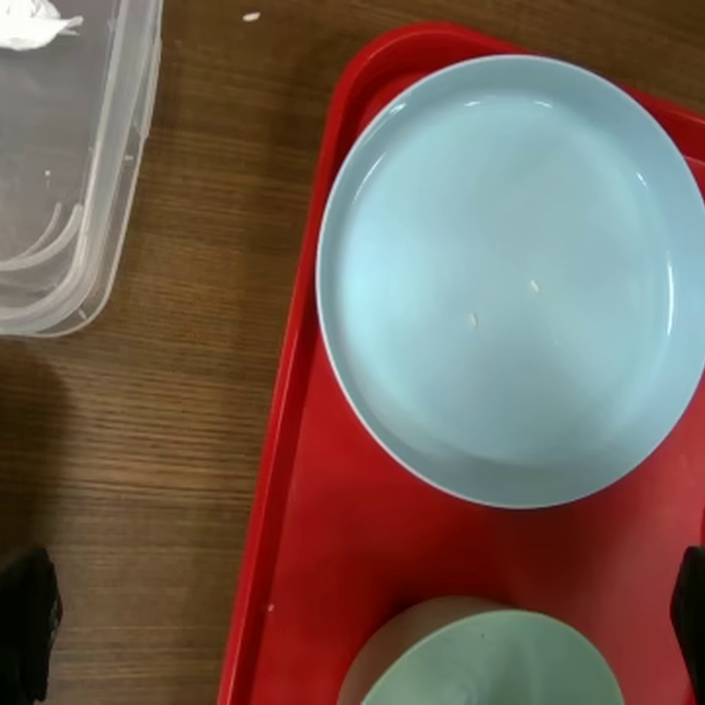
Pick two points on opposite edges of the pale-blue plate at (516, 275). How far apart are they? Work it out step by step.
Actual span ≈ 18.7 cm
Edge pixels: (517, 55), (517, 508)
Span in the image = 508 - 55 = 453 px
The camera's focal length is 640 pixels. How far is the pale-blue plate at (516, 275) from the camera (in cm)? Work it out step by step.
Depth = focal length × actual span / span in the image = 640 × 18.7 / 453 = 26.4 cm
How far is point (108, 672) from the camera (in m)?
0.240
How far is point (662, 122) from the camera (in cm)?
28.9
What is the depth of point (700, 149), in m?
0.301
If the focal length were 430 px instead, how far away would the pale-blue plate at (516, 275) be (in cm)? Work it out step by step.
Depth = focal length × actual span / span in the image = 430 × 18.7 / 453 = 17.8 cm
